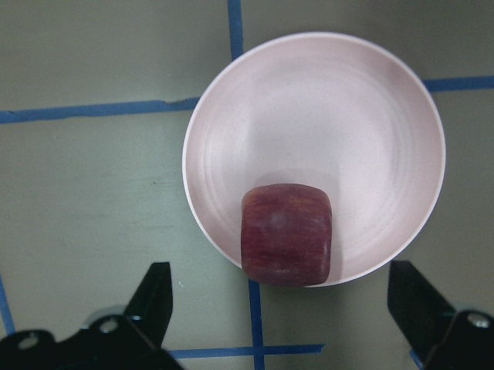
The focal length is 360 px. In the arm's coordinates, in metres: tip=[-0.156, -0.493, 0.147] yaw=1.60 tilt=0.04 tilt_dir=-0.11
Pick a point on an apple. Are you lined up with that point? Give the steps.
Apple: at (285, 238)
Going straight down, the gripper lands at: (274, 212)
Error right in the image ≈ 0.008 m
Error up in the image ≈ -0.015 m
Image right, in the arm's axes = (cos(yaw), sin(yaw)) = (cos(1.60), sin(1.60)) = (-0.029, 1.000)
Image up, in the arm's axes = (-sin(yaw), cos(yaw)) = (-1.000, -0.029)
Move = error right * image right + error up * image up = 0.008 * (-0.029, 1.000) + (-0.015) * (-1.000, -0.029) = (0.015, 0.008) m
Goal = tip + move = (-0.156, -0.493) + (0.015, 0.008) = (-0.141, -0.485) m
Length of the move = sqrt(0.015^2 + 0.008^2) = 0.017 m
Lined up (within 0.02 m)? 0.017 < 0.02, so yes
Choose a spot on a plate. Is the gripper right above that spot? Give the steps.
Plate: at (323, 111)
Going straight down, the gripper lands at: (274, 212)
Error right in the image ≈ 0.041 m
Error up in the image ≈ 0.062 m
Image right, in the arm's axes = (cos(yaw), sin(yaw)) = (cos(1.60), sin(1.60)) = (-0.029, 1.000)
Image up, in the arm's axes = (-sin(yaw), cos(yaw)) = (-1.000, -0.029)
Move = error right * image right + error up * image up = 0.041 * (-0.029, 1.000) + 0.062 * (-1.000, -0.029) = (-0.063, 0.039) m
Goal = tip + move = (-0.156, -0.493) + (-0.063, 0.039) = (-0.219, -0.454) m
Length of the move = sqrt((-0.063)^2 + 0.039^2) = 0.074 m
Lined up (within 0.02 m)? 0.074 >= 0.02, so no
